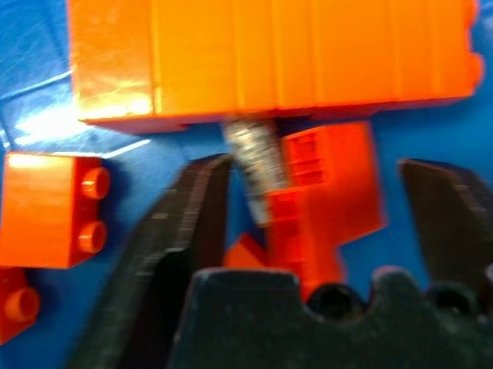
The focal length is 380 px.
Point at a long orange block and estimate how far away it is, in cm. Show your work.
Position in the image: (266, 47)
Endpoints: (70, 62), (470, 40)
Size in pixels = √((470 − 70)² + (62 − 40)²) = 401 px
Real size ≈ 9.4 cm
Depth = focal length × real size ÷ size in pixels = 380 × 9.4 ÷ 401 = 8.9 cm
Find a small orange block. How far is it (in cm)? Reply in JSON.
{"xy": [323, 186], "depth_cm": 9.5}
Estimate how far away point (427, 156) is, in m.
0.118
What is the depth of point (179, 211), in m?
0.078
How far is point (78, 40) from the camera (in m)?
0.086
